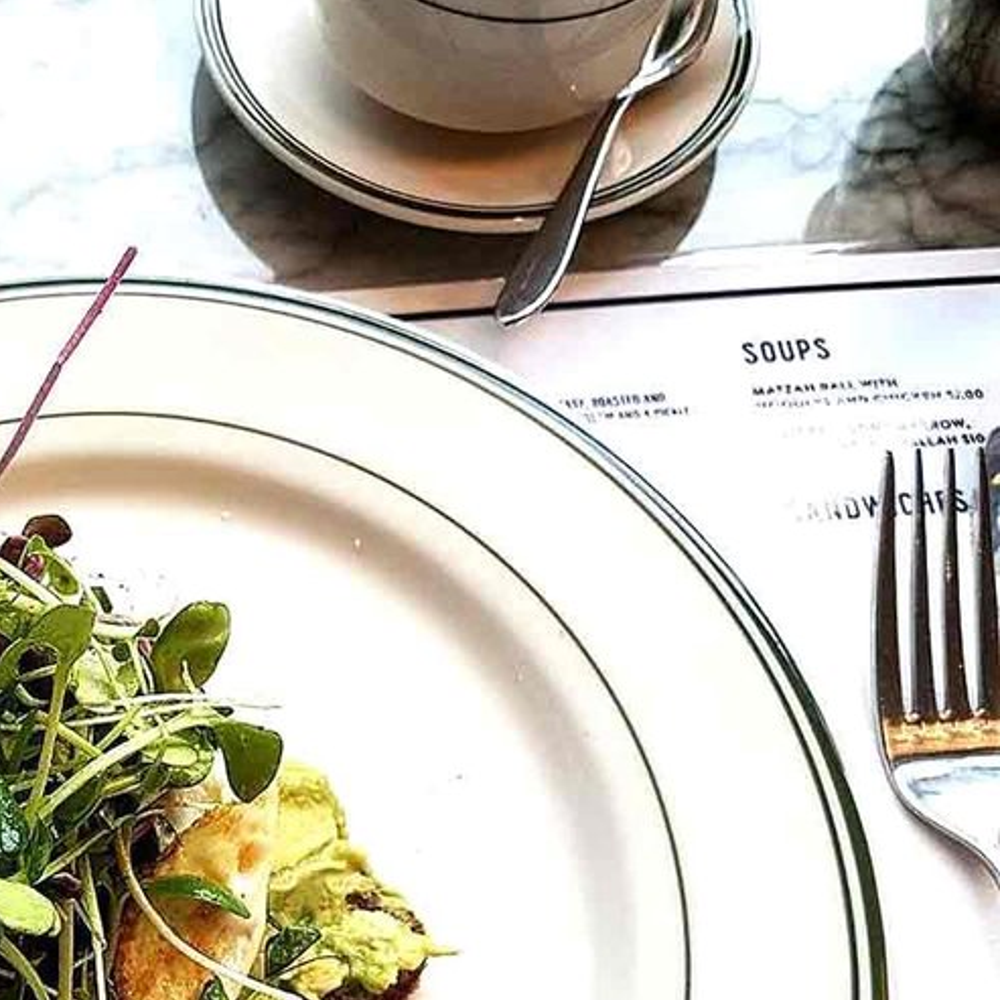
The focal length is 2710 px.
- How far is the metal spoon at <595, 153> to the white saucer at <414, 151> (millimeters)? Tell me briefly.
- Just about 41mm.
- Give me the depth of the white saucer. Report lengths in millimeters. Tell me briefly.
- The white saucer sits about 626mm away.
